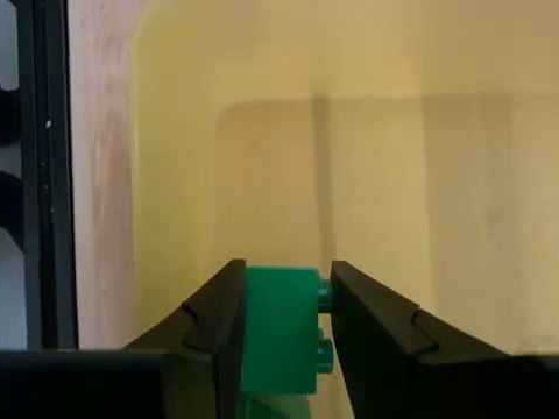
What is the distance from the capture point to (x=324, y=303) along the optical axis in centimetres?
9.8

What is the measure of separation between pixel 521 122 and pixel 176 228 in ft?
0.470

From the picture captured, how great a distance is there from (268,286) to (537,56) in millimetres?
146

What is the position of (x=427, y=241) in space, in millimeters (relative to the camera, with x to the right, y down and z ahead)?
(58, 13, 153)

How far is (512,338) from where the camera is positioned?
0.153 meters

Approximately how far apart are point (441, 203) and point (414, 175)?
0.051 feet

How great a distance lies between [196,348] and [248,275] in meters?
0.038

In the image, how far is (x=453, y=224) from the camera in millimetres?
154

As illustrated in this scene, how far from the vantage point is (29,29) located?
14.7 cm

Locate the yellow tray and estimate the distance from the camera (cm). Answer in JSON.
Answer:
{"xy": [404, 163], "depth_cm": 15.4}

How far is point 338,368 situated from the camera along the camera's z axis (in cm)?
14.7

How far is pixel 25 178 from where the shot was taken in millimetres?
146

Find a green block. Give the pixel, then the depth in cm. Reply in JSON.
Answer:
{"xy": [278, 338], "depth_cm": 9.5}

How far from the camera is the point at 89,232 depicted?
14.6 centimetres

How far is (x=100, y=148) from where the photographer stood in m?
0.147

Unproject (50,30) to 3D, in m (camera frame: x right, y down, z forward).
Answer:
(-0.093, -0.073, 0.147)
